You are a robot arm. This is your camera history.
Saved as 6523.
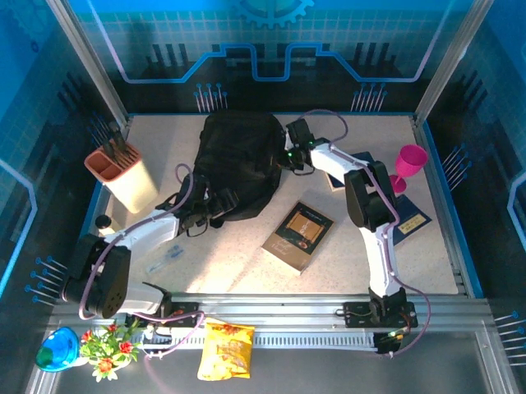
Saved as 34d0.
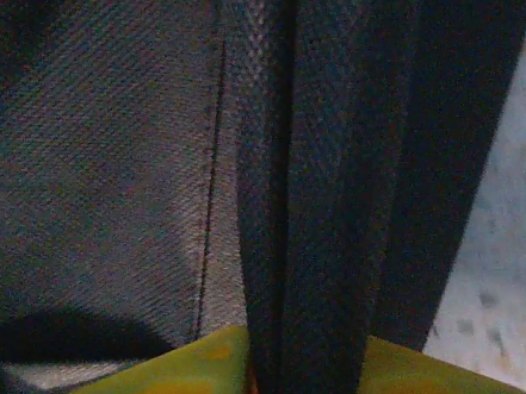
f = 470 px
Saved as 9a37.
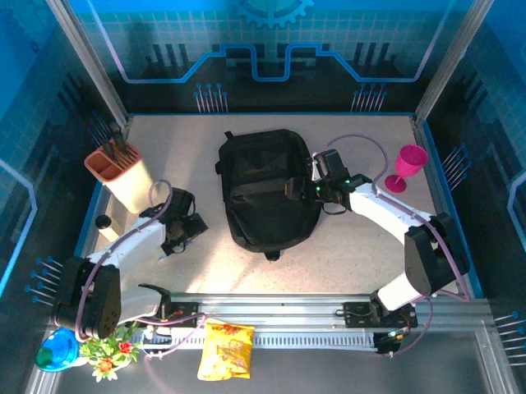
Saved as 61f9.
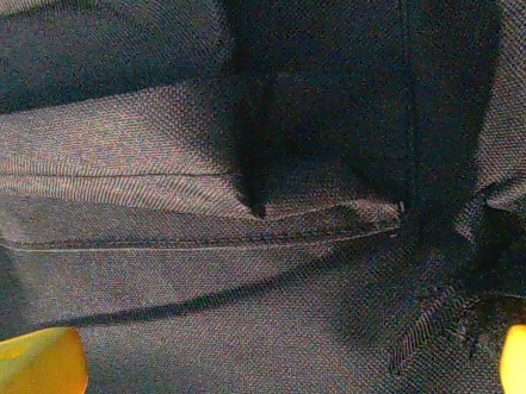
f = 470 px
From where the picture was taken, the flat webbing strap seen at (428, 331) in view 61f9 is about 127 millimetres away.
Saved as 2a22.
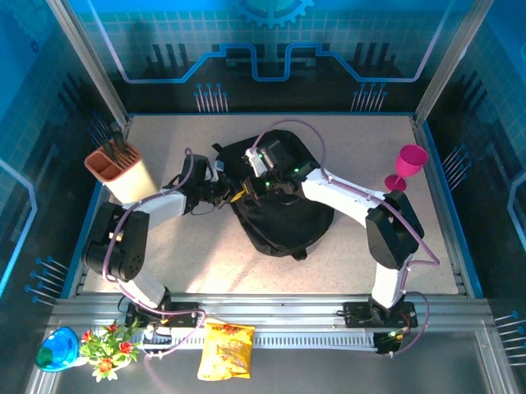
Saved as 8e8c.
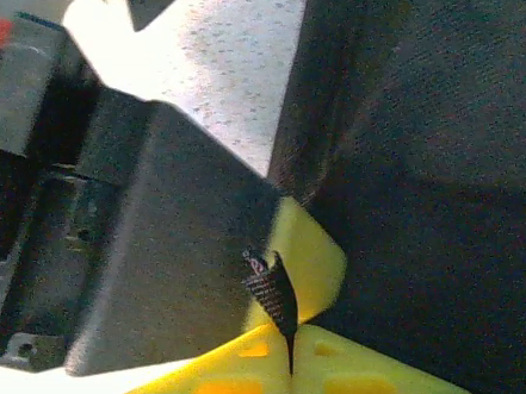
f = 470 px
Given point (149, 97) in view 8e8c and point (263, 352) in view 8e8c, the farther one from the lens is point (149, 97) in view 8e8c.
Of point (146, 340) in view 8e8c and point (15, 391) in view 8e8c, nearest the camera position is point (146, 340) in view 8e8c.
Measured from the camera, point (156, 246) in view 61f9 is 167 millimetres away.
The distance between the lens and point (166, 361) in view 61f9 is 167 millimetres.
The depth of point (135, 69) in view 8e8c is 300 millimetres.
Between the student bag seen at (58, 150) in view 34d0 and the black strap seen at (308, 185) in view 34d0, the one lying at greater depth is the student bag.
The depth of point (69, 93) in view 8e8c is 91 millimetres.
